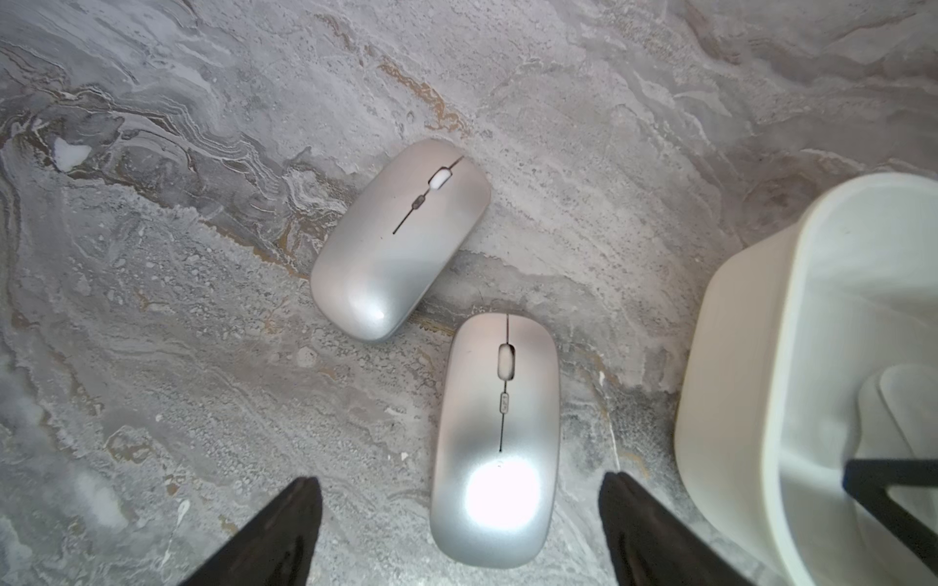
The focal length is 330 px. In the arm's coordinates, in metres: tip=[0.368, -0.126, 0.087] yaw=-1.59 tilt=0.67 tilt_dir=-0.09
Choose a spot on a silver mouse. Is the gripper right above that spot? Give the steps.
Silver mouse: at (497, 435)
Spot straight below the gripper: (454, 445)
Offset right in the picture: about 0.019 m
Offset up in the picture: about 0.003 m
Picture right, in the arm's axes = (cos(yaw), sin(yaw)) = (cos(-1.59), sin(-1.59)) = (-0.019, -1.000)
Picture up, in the arm's axes = (-sin(yaw), cos(yaw)) = (1.000, -0.019)
Move = offset right * picture right + offset up * picture up = 0.019 * (-0.019, -1.000) + 0.003 * (1.000, -0.019) = (0.003, -0.019) m
Target = tip + move = (0.368, -0.126) + (0.003, -0.019) = (0.371, -0.145) m
Length of the move = sqrt(0.003^2 + (-0.019)^2) = 0.019 m
Lined up (within 0.02 m)? 0.019 < 0.02, so yes
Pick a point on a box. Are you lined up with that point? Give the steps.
Box: at (735, 405)
Spot straight below the gripper: (454, 445)
Offset right in the picture: about 0.102 m
Offset up in the picture: about 0.019 m
Picture right, in the arm's axes = (cos(yaw), sin(yaw)) = (cos(-1.59), sin(-1.59)) = (-0.019, -1.000)
Picture up, in the arm's axes = (-sin(yaw), cos(yaw)) = (1.000, -0.019)
Move = offset right * picture right + offset up * picture up = 0.102 * (-0.019, -1.000) + 0.019 * (1.000, -0.019) = (0.017, -0.102) m
Target = tip + move = (0.368, -0.126) + (0.017, -0.102) = (0.385, -0.228) m
Length of the move = sqrt(0.017^2 + (-0.102)^2) = 0.103 m
Lined up (within 0.02 m)? 0.103 >= 0.02, so no
